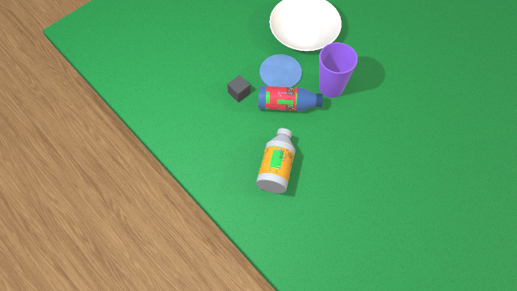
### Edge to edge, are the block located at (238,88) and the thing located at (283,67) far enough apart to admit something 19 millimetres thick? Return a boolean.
True

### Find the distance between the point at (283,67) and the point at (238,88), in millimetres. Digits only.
130

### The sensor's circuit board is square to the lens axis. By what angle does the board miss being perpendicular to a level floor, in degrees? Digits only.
63

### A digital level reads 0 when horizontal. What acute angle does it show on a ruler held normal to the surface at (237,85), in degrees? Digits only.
90

